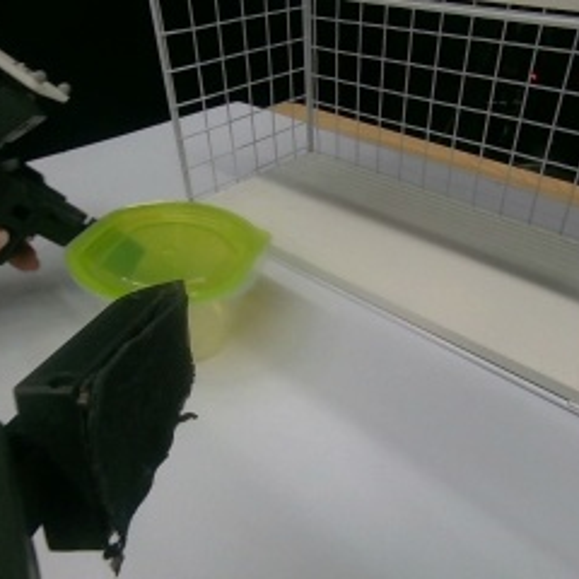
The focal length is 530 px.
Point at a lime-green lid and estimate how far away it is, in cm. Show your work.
Pixel: (153, 244)
Edge pixels: (68, 248), (261, 254)
Span in pixels = sqrt((261 - 68)^2 + (254 - 248)^2) = 193 px
Real span ≈ 11.4 cm
Depth = focal length * real span / span in pixels = 530 * 11.4 / 193 = 31.3 cm
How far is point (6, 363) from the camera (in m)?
0.31
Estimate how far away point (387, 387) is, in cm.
30.0
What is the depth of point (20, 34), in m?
0.65
